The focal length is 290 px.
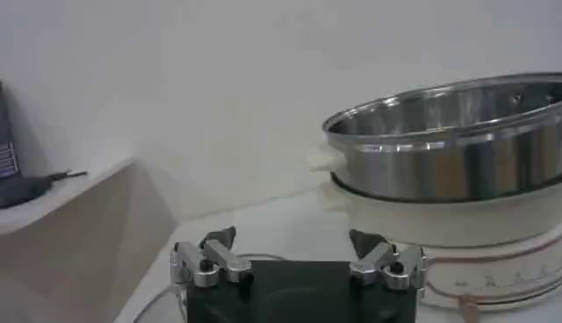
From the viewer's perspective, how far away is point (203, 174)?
2.478ft

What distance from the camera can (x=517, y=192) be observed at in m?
0.256

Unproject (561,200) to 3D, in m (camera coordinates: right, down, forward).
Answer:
(0.266, 0.036, 0.272)

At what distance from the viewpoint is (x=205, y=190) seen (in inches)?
30.27

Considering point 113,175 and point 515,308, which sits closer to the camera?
point 515,308

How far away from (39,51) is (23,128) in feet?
0.657

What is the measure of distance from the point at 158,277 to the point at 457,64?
790mm

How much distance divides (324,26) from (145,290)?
0.648m

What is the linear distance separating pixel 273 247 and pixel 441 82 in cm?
53.9

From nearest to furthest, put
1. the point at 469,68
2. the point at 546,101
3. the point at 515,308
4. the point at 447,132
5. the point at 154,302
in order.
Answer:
the point at 447,132, the point at 515,308, the point at 546,101, the point at 154,302, the point at 469,68

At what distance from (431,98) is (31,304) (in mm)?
1212

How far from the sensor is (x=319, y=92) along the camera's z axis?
690 mm

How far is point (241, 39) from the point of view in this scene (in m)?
0.657

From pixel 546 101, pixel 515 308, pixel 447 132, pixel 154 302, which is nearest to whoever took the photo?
pixel 447 132

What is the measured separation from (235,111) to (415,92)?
401 mm

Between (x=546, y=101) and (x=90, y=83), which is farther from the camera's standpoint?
(x=90, y=83)

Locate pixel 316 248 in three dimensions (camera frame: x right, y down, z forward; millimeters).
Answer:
(68, 157, 522)

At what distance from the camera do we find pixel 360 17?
64.0 cm

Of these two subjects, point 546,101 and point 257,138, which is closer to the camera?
point 546,101

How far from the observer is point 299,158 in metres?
0.740

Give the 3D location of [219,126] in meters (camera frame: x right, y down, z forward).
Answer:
(-0.149, -0.087, 0.718)

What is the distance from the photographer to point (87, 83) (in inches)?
27.11

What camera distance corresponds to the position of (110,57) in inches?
26.40
